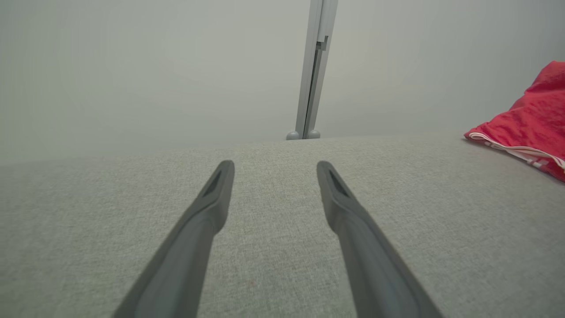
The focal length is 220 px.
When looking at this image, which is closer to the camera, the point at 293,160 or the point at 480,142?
the point at 293,160

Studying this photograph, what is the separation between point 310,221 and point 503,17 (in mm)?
922

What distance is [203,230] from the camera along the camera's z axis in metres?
0.07

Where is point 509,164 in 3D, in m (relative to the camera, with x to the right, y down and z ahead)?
(0.339, 0.018, 0.304)

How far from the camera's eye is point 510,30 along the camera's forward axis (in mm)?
644

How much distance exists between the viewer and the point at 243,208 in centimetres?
19.6

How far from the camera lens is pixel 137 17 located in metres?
0.42

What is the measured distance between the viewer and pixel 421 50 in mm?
612

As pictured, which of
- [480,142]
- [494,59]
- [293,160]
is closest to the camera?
[293,160]

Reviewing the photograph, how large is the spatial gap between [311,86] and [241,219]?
501 millimetres

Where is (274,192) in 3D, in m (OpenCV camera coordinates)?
(-0.007, 0.041, 0.217)

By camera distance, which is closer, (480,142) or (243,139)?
(480,142)

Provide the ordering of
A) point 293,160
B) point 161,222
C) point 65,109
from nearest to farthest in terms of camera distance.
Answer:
point 161,222 < point 293,160 < point 65,109

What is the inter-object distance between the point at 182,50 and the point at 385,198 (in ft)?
1.62

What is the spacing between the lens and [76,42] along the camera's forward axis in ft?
1.37

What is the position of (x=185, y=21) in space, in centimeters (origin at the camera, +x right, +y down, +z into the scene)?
(-20.2, -27.5, 44.8)

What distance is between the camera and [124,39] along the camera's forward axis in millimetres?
438

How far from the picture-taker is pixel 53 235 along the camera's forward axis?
160 millimetres

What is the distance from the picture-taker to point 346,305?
0.13m

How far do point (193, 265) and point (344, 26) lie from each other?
0.61 metres

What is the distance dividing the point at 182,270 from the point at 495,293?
204 millimetres

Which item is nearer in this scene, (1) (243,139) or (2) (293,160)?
(2) (293,160)

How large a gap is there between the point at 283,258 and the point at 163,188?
0.14 meters
